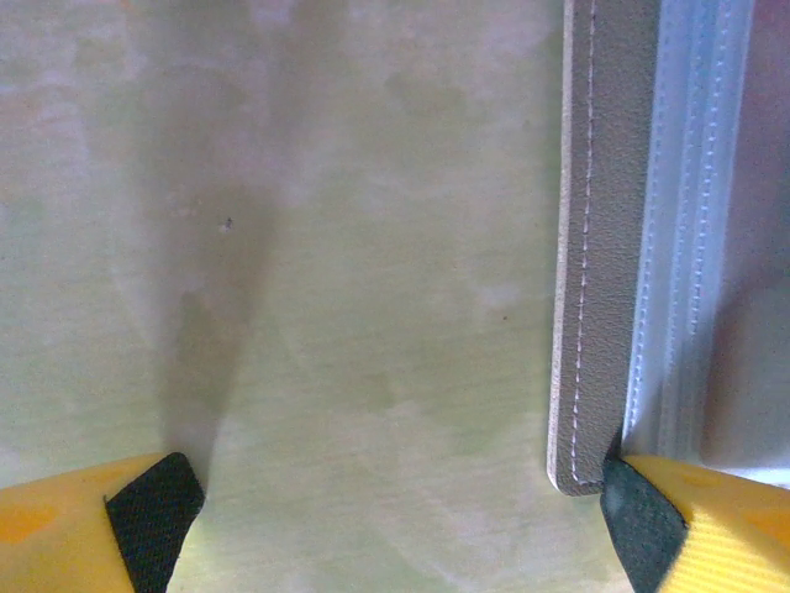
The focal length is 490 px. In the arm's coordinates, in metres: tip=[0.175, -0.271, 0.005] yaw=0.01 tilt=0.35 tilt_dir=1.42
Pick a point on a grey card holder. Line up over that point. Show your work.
Grey card holder: pixel (610, 33)
Spot straight below the gripper: (400, 447)
Offset right in the picture ≈ 0.031 m
Offset up in the picture ≈ 0.074 m
Picture right, in the arm's axes = (cos(yaw), sin(yaw)) = (cos(0.01), sin(0.01)) = (1.000, 0.010)
Picture up, in the arm's axes = (-sin(yaw), cos(yaw)) = (-0.010, 1.000)
Move = offset right × picture right + offset up × picture up = 0.031 × (1.000, 0.010) + 0.074 × (-0.010, 1.000) = (0.030, 0.074) m
New position = tip + move = (0.175, -0.271) + (0.030, 0.074) = (0.205, -0.197) m
Length of the move = √(0.030² + 0.074²) = 0.080 m
Lined up before moving (within 0.02 m)? 0.080 ≥ 0.02, so no
